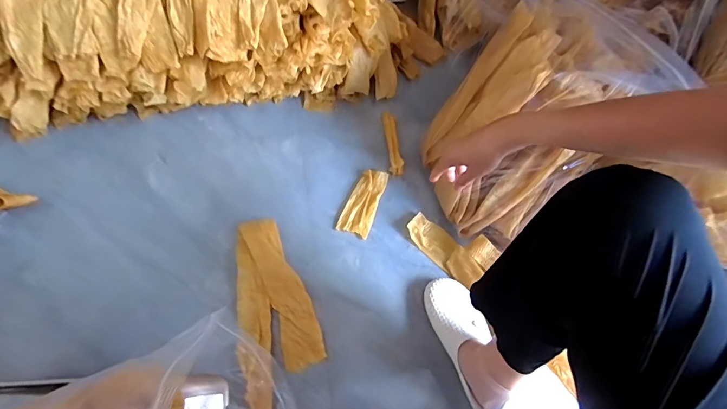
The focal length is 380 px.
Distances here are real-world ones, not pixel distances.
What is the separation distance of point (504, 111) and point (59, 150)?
0.94 m

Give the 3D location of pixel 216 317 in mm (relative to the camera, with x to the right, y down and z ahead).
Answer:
(-178, 136, 458)

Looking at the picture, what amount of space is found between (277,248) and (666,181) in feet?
1.98

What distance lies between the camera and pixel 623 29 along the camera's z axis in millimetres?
605

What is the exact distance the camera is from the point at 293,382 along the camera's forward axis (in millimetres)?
655

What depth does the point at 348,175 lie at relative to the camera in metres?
0.85

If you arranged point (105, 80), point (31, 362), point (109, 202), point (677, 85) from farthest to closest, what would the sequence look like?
point (109, 202) > point (105, 80) > point (31, 362) > point (677, 85)

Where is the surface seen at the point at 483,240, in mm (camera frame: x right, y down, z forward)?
(235, 69, 740)

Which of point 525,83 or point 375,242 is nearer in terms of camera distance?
point 525,83

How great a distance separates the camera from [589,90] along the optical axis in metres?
0.58

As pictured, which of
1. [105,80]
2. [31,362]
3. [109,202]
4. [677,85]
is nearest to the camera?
[677,85]

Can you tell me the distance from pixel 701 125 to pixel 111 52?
0.89m

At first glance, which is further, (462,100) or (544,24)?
(462,100)

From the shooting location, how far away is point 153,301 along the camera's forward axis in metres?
0.71

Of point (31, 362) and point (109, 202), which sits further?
point (109, 202)

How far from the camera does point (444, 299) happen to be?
69.5 centimetres

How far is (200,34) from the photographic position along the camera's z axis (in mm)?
707

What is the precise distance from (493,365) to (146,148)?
2.755ft

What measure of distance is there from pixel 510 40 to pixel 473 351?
527 millimetres

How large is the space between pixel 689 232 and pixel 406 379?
0.48 m

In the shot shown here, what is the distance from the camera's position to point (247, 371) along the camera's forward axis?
2.018ft

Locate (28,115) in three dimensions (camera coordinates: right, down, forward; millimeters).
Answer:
(-669, -178, 755)

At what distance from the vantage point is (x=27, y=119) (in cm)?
75.6
